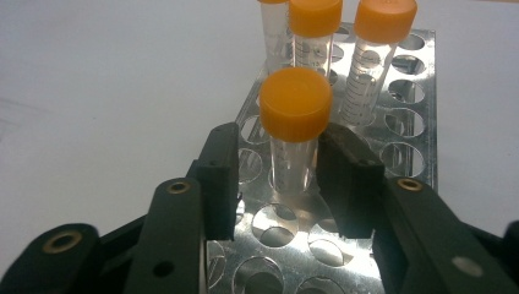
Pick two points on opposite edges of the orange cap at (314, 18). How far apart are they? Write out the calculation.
True size: about 1.9 cm
Edges: (290, 18), (339, 18)
Apparent size = 339 - 290 = 49 px
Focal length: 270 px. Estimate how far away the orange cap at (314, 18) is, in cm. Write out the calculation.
Distance = focal length * true size / apparent size = 270 * 1.9 / 49 = 10.5 cm
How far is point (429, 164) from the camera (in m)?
0.12
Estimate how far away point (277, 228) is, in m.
0.11
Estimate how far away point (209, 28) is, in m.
0.33
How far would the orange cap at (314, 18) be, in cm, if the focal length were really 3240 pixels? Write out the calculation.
Distance = focal length * true size / apparent size = 3240 * 1.9 / 49 = 125.6 cm
